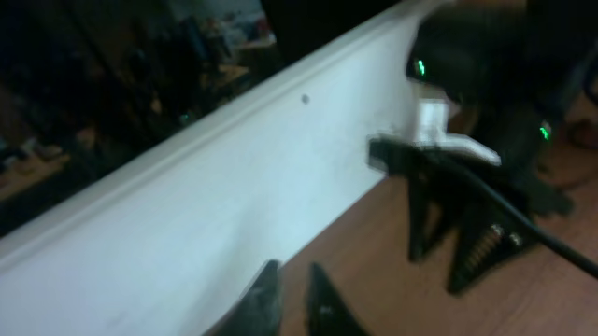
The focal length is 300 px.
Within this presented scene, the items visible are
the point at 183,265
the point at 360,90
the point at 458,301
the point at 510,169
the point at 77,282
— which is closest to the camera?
the point at 510,169

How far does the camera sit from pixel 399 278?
0.608 m

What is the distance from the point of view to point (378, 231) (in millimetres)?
725

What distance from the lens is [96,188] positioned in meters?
0.501

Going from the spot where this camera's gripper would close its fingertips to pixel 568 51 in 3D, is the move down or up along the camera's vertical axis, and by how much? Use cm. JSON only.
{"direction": "up", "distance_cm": 10.8}

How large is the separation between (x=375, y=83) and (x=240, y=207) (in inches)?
17.38

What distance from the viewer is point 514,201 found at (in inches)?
8.43

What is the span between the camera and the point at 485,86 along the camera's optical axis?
9.52 inches

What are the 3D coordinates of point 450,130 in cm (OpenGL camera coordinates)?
(47.3, 12.0, -94.6)

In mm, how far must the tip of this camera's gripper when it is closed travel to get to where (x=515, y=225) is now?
190

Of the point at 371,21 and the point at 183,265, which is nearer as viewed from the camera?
the point at 183,265

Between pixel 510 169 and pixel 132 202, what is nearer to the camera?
pixel 510 169

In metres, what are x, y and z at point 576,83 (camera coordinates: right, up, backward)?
(0.202, 0.062, -0.219)

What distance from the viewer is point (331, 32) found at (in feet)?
2.296

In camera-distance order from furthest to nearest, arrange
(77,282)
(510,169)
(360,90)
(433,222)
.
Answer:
(360,90)
(77,282)
(433,222)
(510,169)

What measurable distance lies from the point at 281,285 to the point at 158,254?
28.3 cm

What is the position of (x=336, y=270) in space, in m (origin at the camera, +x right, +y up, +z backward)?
(0.083, -0.226, -0.675)

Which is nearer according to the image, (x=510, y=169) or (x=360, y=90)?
(x=510, y=169)

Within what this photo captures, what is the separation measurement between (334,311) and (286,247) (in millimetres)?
684

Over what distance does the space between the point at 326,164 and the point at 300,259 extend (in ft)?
0.785

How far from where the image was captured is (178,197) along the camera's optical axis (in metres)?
0.546

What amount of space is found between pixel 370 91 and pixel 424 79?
499 millimetres

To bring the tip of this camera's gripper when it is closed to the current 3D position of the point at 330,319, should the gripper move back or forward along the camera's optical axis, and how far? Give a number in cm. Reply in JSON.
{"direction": "back", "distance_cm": 2.6}

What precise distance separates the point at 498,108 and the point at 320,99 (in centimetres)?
45.9

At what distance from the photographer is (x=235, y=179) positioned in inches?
23.72

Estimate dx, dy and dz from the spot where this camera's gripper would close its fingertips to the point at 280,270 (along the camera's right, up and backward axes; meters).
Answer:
(-0.044, -0.211, -0.634)

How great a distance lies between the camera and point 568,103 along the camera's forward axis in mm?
223
